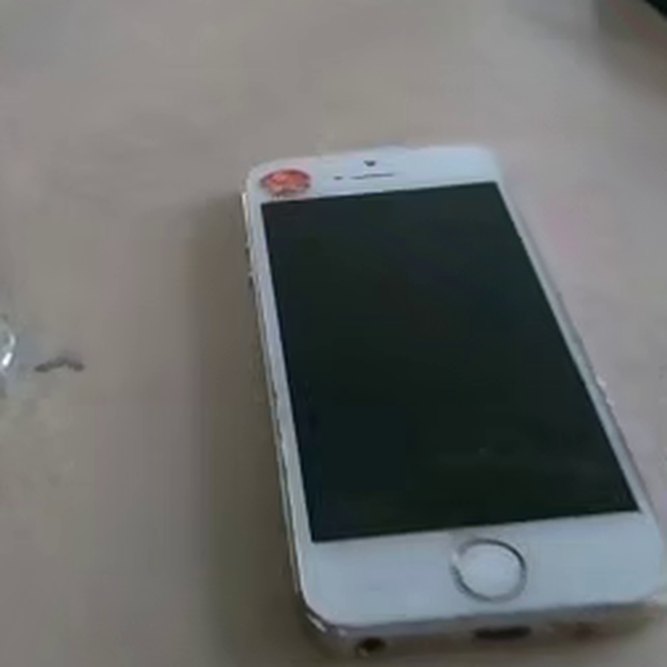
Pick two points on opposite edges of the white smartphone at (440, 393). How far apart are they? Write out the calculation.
Real span ~ 5.5 cm
Edges: (275, 417), (590, 372)
Span in the image = sqrt((590 - 275)**2 + (417 - 372)**2) = 318 px
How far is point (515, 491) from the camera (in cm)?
16.2
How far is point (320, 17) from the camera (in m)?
0.292
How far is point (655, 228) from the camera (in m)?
0.214
